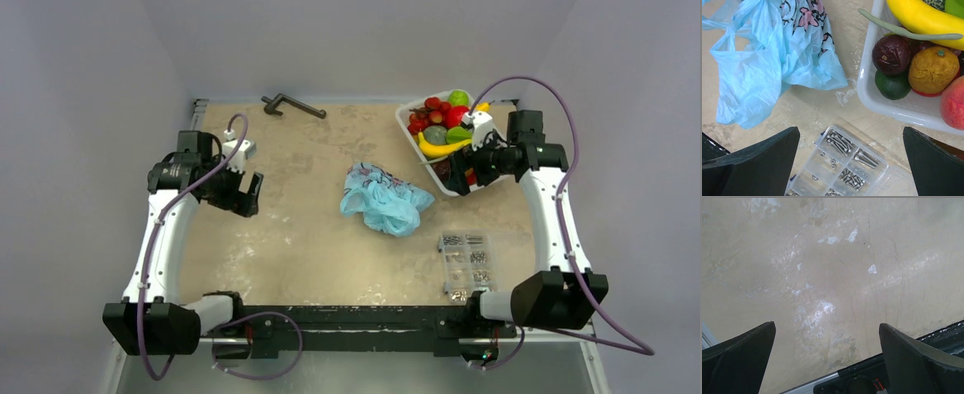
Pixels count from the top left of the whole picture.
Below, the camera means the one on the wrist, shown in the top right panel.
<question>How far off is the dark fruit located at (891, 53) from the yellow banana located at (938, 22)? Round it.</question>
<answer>2 in</answer>
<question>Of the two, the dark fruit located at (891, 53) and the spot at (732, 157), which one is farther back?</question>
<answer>The dark fruit located at (891, 53)</answer>
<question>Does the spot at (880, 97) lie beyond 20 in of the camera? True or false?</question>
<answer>False</answer>
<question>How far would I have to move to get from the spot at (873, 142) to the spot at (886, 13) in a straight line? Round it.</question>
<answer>9 in</answer>
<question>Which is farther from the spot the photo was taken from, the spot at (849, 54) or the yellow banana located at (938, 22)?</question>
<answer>The spot at (849, 54)</answer>
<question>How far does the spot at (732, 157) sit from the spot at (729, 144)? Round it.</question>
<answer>15 in</answer>
